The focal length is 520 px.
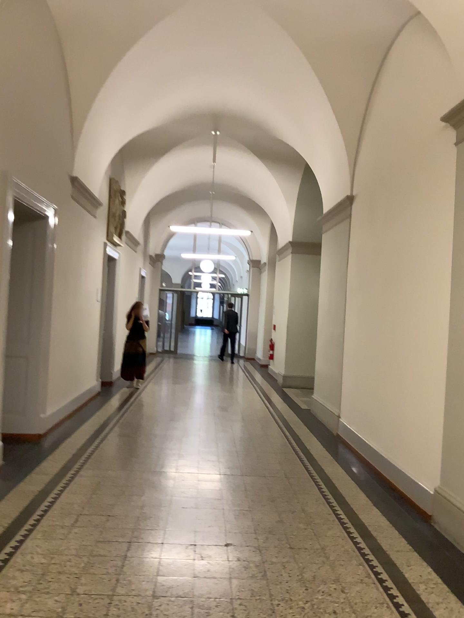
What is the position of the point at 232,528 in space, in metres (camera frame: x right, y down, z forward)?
(-0.01, 1.49, 3.45)

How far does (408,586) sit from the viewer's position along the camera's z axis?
9.31 feet

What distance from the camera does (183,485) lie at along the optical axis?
4219 mm

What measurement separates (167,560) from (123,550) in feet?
0.92

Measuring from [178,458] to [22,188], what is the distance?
286cm

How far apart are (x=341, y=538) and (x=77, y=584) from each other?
5.54 ft

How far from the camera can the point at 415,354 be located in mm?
4324

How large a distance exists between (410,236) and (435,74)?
1316mm

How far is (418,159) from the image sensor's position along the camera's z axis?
441 cm

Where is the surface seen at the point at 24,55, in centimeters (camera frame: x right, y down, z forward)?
(-182, -220, 450)

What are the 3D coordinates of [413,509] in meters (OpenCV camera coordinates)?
(1.41, 1.59, 4.03)

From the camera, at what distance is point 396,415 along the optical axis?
15.2ft

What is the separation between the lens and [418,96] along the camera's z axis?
4461 mm

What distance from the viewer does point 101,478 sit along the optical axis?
4273 millimetres

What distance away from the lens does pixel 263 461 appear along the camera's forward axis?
4.99m

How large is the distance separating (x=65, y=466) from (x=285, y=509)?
77.7 inches

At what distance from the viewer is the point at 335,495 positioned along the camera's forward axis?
419cm

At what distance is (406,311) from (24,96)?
3.86 m
